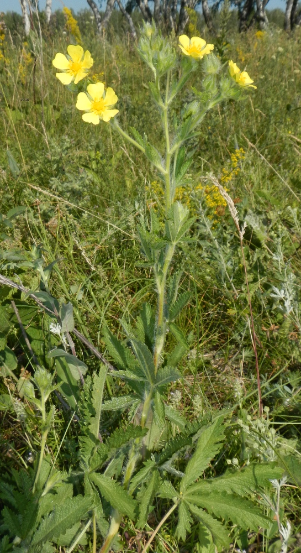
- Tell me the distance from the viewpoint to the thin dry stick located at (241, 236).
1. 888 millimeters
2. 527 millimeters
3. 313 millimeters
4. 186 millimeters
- 2. 527 millimeters
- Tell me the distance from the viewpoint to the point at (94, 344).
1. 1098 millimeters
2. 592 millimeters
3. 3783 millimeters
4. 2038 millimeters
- 2. 592 millimeters
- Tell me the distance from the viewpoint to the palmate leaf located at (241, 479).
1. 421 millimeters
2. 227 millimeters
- 1. 421 millimeters
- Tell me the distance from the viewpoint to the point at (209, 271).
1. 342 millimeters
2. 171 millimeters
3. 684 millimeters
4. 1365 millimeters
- 3. 684 millimeters
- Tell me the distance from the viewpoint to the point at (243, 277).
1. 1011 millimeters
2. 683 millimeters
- 2. 683 millimeters
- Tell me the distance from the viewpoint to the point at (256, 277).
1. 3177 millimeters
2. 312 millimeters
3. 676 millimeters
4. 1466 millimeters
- 3. 676 millimeters
